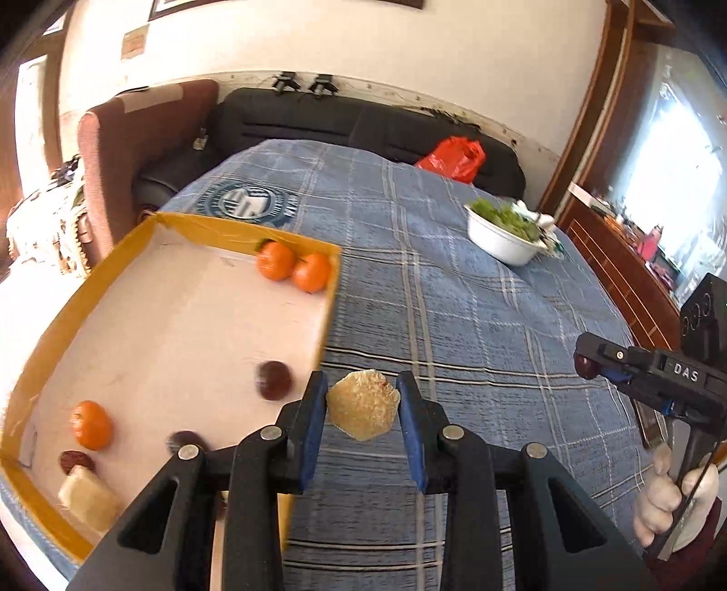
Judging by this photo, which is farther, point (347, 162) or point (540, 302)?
point (347, 162)

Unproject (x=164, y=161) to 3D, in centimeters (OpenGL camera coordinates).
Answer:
(-99.2, 72.6, -100.1)

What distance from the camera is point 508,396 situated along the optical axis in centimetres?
24.0

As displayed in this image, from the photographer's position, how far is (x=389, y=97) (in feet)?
4.352

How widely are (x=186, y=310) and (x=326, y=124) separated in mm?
1410

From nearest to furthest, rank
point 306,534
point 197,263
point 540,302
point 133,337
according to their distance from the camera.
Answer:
point 306,534
point 133,337
point 197,263
point 540,302

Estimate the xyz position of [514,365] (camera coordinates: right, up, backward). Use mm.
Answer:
(168, -66, -271)

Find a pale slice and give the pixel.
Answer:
(86, 498)

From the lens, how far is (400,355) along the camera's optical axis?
0.820 ft

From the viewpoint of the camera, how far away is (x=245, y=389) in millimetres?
189

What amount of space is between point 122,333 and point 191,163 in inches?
50.50

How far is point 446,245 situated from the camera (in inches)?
15.62

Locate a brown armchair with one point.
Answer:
(136,155)

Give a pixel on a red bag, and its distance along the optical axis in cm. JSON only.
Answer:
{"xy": [452, 159], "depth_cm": 101.0}

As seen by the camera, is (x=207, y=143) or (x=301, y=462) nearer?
(x=301, y=462)

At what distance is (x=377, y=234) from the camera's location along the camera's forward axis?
366 millimetres

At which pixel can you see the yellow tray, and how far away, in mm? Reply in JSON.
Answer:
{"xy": [174, 333], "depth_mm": 201}

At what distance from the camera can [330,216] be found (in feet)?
1.225

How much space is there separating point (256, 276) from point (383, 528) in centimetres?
25.2

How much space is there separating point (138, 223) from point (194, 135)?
0.603 metres

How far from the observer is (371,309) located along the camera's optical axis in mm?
282
